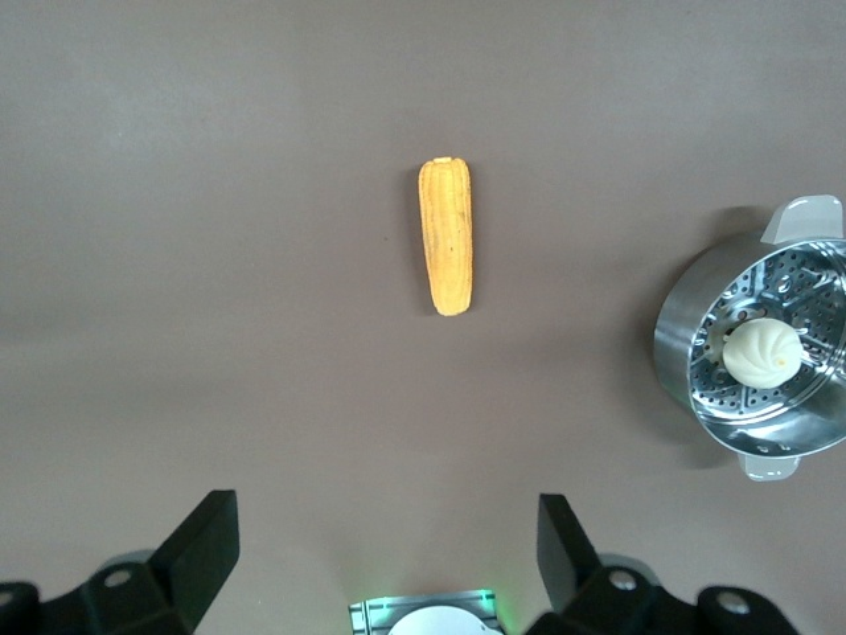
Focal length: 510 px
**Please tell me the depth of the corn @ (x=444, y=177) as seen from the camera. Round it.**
48 centimeters from the camera.

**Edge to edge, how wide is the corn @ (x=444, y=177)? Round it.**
About 5 centimeters across.

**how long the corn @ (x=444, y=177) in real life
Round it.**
16 centimeters or so.

